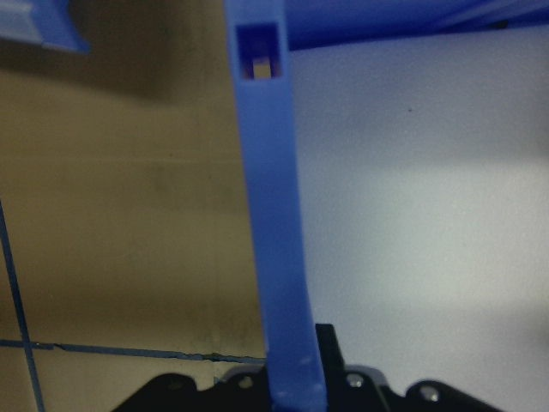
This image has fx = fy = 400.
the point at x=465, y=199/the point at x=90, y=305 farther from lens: point at x=90, y=305
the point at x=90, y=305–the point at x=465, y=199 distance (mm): 414
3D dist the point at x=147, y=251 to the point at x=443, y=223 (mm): 303
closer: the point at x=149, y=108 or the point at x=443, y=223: point at x=443, y=223
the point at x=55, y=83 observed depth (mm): 395
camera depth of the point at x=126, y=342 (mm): 472
